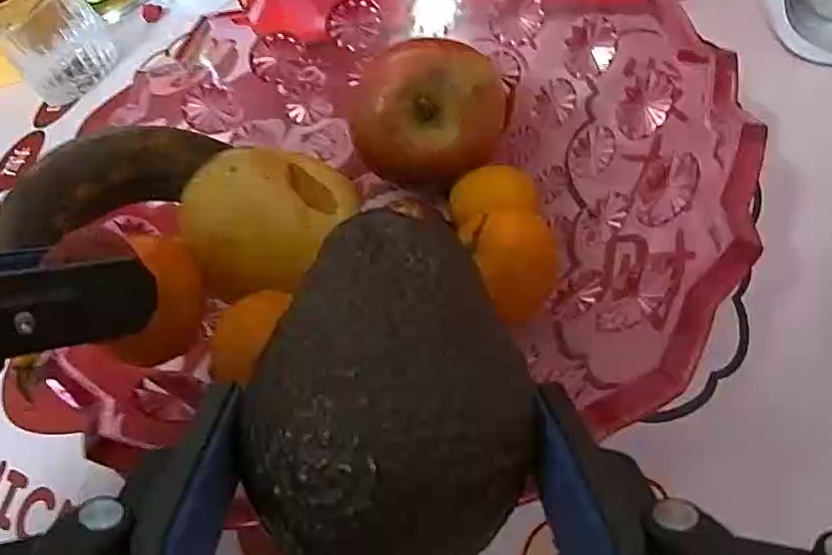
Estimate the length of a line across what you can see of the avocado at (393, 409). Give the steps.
Real size ≈ 5.4 cm
Opposite edges: (269, 341), (525, 482)
Size in the image = √((525 - 269)² + (482 - 341)²) = 292 px
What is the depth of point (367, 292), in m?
0.11
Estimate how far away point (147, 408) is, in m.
0.18
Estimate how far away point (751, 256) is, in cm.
14.0
